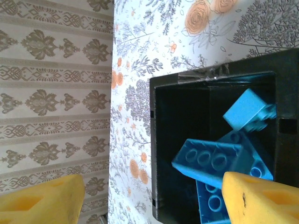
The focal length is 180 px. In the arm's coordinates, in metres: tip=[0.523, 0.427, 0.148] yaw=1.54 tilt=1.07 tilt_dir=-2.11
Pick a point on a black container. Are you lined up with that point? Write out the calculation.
Black container: pixel (187, 79)
Where the gripper would land, going straight down: (235, 159)
Error right in the image ≈ -0.021 m
Error up in the image ≈ 0.059 m
Image right, in the arm's axes = (cos(yaw), sin(yaw)) = (cos(1.54), sin(1.54)) = (0.031, 1.000)
Image up, in the arm's axes = (-sin(yaw), cos(yaw)) = (-1.000, 0.031)
Move = error right · image right + error up · image up = -0.021 · (0.031, 1.000) + 0.059 · (-1.000, 0.031) = (-0.060, -0.019) m
Goal = tip + move = (0.523, 0.427) + (-0.060, -0.019) = (0.463, 0.408) m
Distance to move = √((-0.060)² + (-0.019)²) = 0.063 m
Lined up (within 0.02 m)? 0.063 ≥ 0.02, so no
